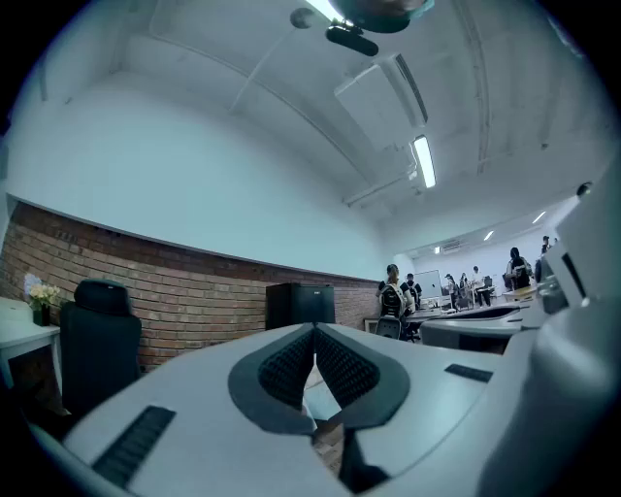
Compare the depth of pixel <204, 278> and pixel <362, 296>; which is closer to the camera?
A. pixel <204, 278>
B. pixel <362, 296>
A

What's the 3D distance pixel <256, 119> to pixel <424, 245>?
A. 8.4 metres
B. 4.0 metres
B

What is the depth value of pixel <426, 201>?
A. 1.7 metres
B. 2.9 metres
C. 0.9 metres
B

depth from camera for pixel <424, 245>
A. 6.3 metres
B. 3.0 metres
B

